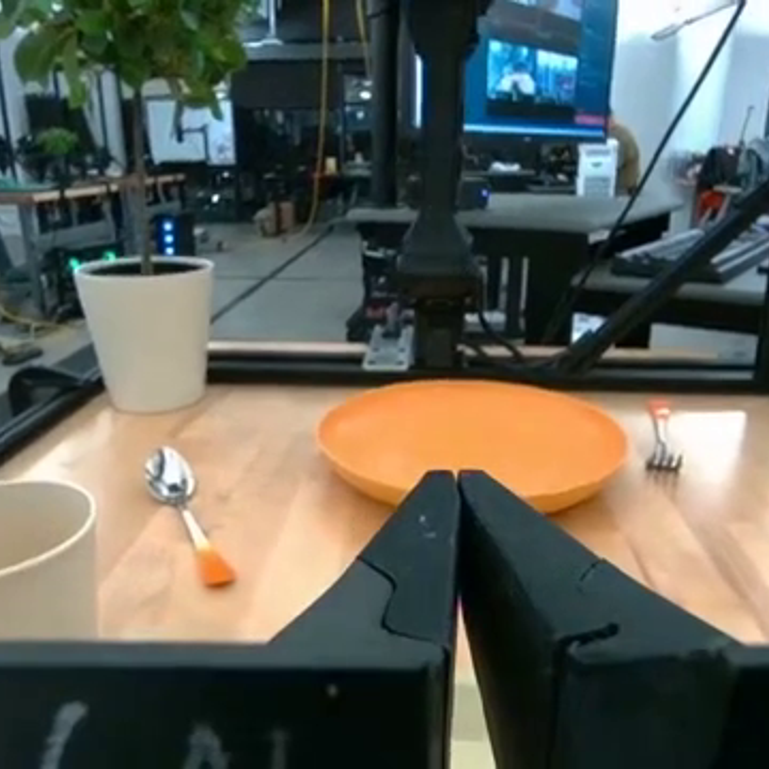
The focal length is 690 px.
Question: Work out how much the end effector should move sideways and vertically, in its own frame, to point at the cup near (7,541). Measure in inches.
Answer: It's 7.2 in to the left and 4.5 in down.

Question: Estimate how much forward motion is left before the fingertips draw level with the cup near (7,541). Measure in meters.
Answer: Estimated 0.173 m.

